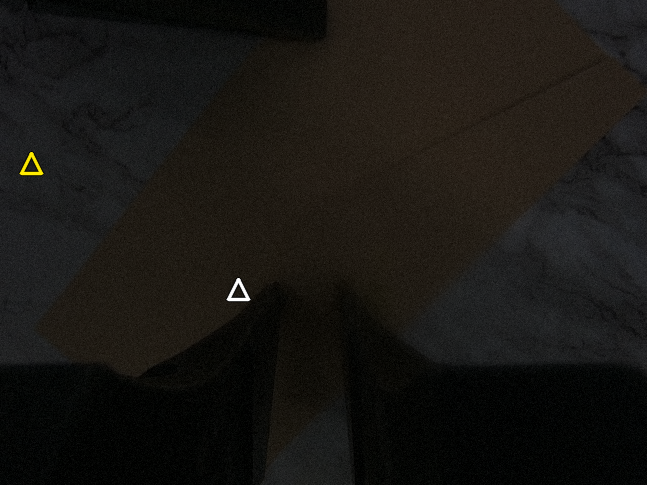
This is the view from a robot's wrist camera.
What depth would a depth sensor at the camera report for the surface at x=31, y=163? 5.9 inches.
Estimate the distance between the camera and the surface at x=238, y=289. 6.1 inches.
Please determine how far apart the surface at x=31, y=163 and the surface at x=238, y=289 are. 3.7 inches.
